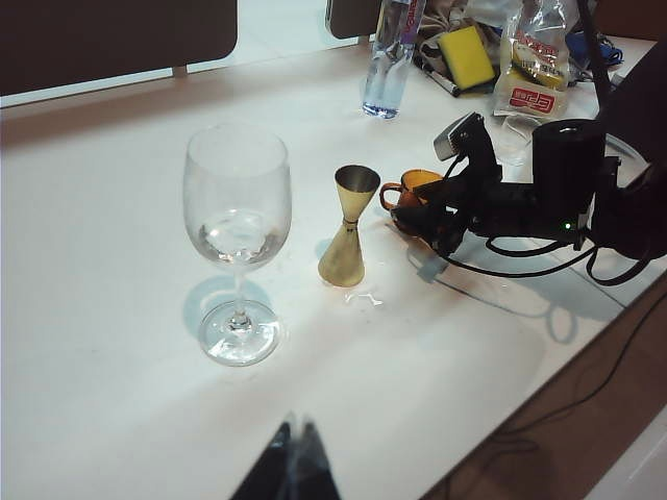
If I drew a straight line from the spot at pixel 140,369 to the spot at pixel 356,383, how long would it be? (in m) The distance is about 0.187 m.
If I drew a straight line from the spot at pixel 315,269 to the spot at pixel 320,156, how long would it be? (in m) The distance is about 0.219 m.
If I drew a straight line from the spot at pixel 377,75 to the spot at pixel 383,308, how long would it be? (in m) The distance is about 0.412 m.
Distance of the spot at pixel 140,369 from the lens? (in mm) It's roughly 405 mm from the lens.
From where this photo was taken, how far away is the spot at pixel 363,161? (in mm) 678 mm from the camera.
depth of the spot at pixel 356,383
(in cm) It's roughly 42.3 cm from the lens.
